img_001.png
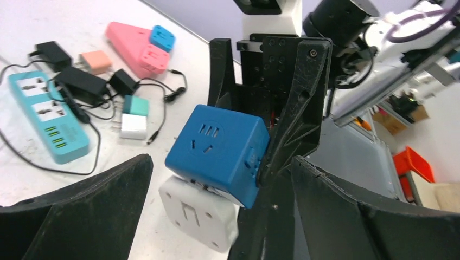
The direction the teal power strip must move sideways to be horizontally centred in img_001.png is right.
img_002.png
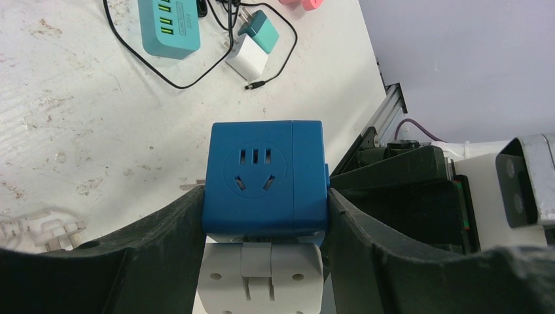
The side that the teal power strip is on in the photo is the left.
